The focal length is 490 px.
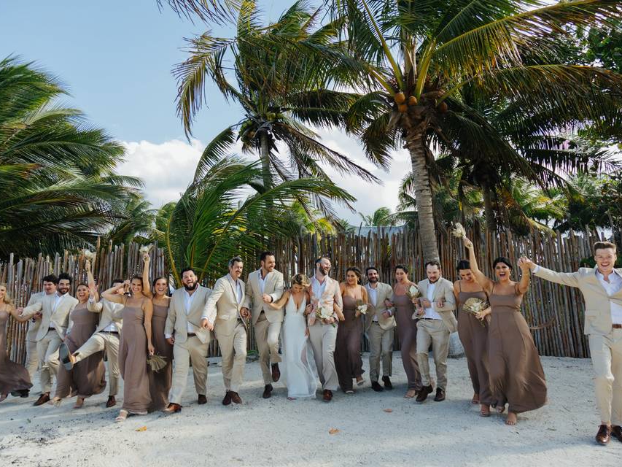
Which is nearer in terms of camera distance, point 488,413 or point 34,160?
point 488,413

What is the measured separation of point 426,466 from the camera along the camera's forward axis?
13.0 ft

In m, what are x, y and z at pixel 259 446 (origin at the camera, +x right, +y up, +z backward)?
(-0.49, -1.99, -4.56)

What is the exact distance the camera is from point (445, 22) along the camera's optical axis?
26.4 ft

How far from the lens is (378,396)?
6.31 m

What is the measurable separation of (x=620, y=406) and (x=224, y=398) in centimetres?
421

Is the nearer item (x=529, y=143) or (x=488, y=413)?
(x=488, y=413)

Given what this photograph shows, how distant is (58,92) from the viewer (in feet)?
44.2

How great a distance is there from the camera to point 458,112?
35.6ft

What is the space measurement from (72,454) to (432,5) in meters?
8.07

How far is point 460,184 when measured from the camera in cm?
1609

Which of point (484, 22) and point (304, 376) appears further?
point (484, 22)

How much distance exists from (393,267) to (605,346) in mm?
5103

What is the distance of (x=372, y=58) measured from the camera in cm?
822

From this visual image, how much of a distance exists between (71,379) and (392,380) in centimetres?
446

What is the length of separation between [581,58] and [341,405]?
8616 millimetres

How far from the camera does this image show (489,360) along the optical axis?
17.5 feet

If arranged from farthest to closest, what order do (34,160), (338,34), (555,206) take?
1. (555,206)
2. (34,160)
3. (338,34)

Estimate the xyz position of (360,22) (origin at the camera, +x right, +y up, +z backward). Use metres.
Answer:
(0.82, 3.48, -8.12)

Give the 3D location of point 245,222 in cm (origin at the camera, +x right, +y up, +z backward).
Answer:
(-117, 20, -868)

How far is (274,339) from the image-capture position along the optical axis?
6536 millimetres

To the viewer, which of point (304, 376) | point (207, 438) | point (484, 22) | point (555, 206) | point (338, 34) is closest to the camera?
point (207, 438)

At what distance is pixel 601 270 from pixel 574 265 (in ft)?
13.5
